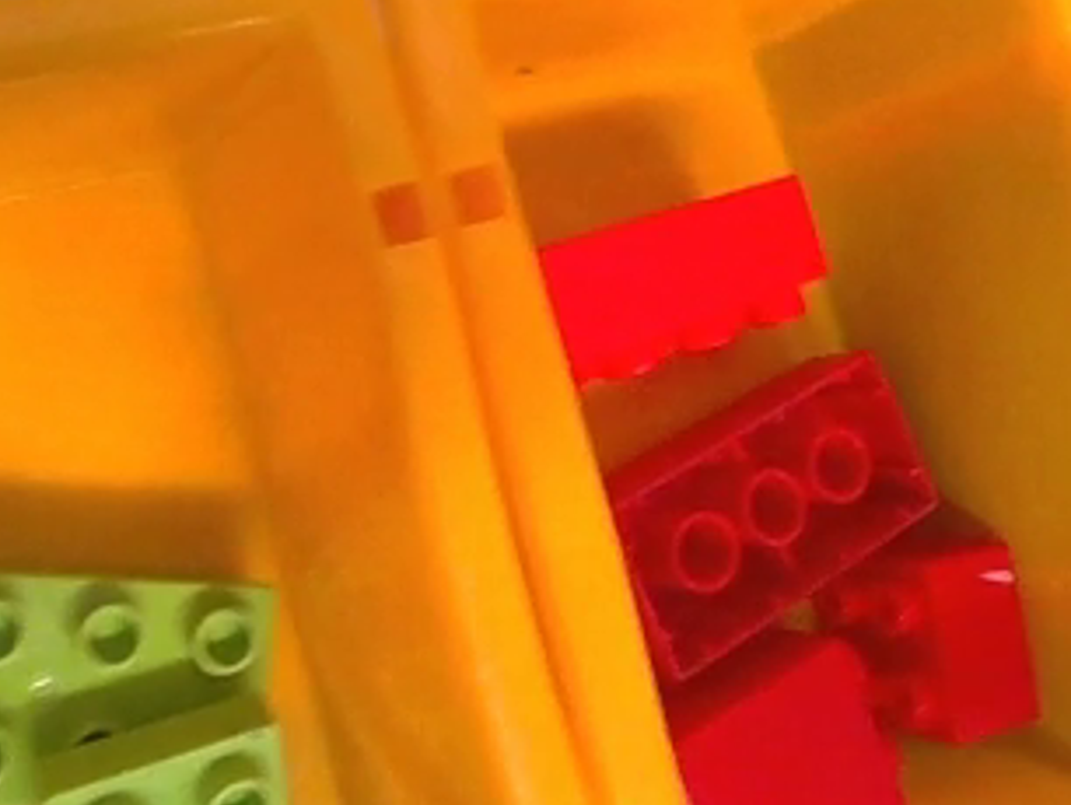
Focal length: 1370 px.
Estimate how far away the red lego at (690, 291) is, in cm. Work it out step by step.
Physical size ≈ 2.4 cm
Edge pixels: (667, 213), (707, 347)
Size in pixels = √((707 − 667)² + (347 − 213)²) = 140 px
Distance = focal length × physical size / size in pixels = 1370 × 2.4 / 140 = 23.5 cm
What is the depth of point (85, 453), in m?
0.214
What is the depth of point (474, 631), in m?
0.161
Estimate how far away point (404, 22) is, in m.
0.167
